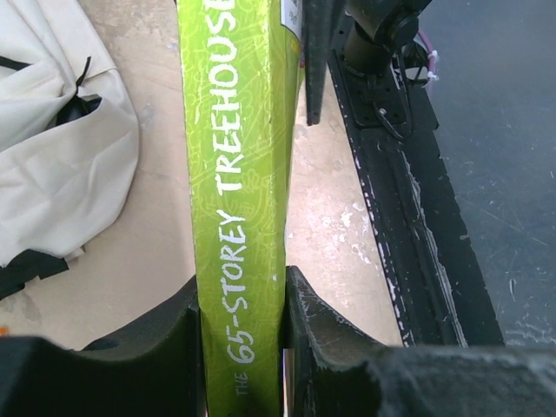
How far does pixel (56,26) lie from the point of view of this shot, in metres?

Looks like 0.425 m.

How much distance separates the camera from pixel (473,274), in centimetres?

The camera is 42.6 cm from pixel (473,274).

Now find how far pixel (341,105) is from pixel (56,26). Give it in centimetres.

That's roughly 35.4 cm.

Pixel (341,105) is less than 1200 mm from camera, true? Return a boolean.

True

